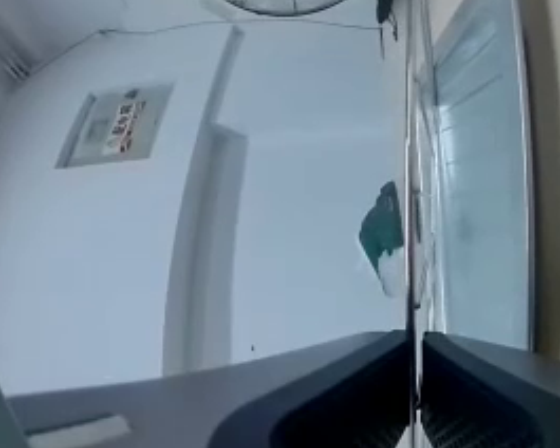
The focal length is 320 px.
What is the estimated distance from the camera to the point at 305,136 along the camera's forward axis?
1405 millimetres

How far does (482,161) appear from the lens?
0.492 feet

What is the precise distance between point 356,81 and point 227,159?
26.65 inches

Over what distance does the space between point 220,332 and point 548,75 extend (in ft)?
4.022

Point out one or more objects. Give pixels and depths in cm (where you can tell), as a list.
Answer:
- tray (476, 176): 15.3 cm
- rack (413, 115)

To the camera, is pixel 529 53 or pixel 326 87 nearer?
pixel 529 53

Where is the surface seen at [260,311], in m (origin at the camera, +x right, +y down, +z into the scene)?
(-0.074, 0.304, 1.176)

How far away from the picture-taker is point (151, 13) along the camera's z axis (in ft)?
5.455

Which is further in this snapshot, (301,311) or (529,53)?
(301,311)

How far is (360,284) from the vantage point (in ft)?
3.663

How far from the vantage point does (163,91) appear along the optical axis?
153.8 centimetres

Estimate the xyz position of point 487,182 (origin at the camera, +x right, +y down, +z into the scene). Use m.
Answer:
(0.111, -0.021, 0.148)

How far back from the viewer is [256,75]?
1504 mm

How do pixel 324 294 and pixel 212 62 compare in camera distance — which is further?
pixel 212 62

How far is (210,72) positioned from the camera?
4.890 ft

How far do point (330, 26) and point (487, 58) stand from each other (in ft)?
5.366

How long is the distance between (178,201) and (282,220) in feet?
1.266

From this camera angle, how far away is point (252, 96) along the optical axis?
4.835 ft
